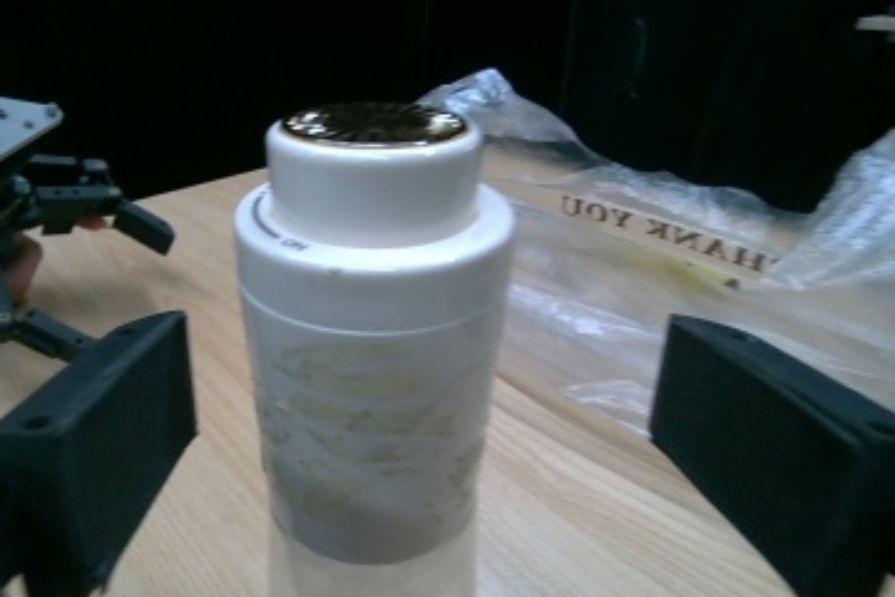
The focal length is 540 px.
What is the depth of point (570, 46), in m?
1.310
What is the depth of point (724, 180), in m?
1.903
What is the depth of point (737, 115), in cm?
179.3
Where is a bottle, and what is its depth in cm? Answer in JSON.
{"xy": [376, 337], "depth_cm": 7.2}
